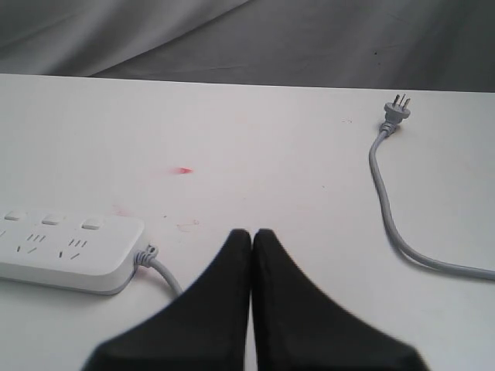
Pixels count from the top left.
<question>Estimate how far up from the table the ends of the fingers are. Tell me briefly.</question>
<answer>The drop is 16.8 centimeters.</answer>
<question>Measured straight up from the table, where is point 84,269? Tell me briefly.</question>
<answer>Its height is 3.1 centimeters.</answer>
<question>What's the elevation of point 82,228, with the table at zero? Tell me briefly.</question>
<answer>It's 3.0 centimeters up.</answer>
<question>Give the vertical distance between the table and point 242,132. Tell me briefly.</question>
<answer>Its height is 0.0 centimeters.</answer>
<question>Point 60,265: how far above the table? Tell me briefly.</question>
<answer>It's 3.2 centimeters up.</answer>
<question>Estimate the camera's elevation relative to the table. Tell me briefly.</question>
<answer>It's 26.3 centimeters up.</answer>
